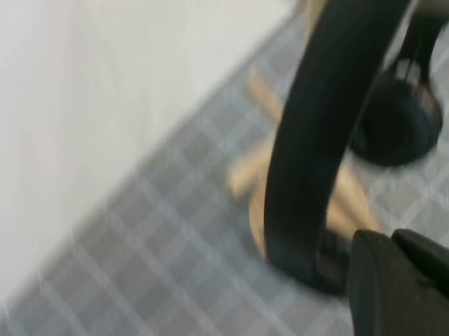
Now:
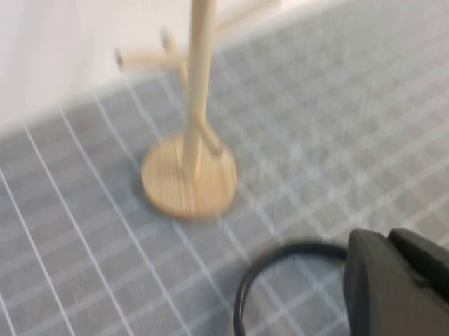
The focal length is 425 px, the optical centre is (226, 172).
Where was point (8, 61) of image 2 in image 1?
[64, 152]
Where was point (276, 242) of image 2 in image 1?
hidden
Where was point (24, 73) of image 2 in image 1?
[84, 155]
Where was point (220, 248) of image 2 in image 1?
hidden
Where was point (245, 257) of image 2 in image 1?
hidden
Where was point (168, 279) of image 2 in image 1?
out of view
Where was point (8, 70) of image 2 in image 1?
[67, 160]
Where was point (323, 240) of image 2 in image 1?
out of view
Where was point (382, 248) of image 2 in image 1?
on the gripper
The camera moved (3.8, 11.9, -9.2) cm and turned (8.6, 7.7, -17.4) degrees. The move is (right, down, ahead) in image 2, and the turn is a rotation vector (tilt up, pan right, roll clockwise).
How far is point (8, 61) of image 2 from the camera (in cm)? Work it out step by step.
Same point in image 1: (64, 152)
Lens distortion: small
Corrected for the turn = (64, 152) rotated by (-8.6, -7.7, 17.4) degrees = (1, 156)
Disparity in y = 156 - 61 = 95 px
Pixels from centre = 156 - 172 = -16 px
Depth = (focal length × move down - pixels from centre × move ahead) / disparity = (425 × 11.9 - (-16) × (-9.2)) / 95 = (5057.5 - 147.2) / 95 = 4910.3 / 95 = 51.7 cm
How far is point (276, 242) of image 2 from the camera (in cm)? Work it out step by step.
Same point in image 1: hidden, so can't triangulate
Depth ≈ 47.7 cm
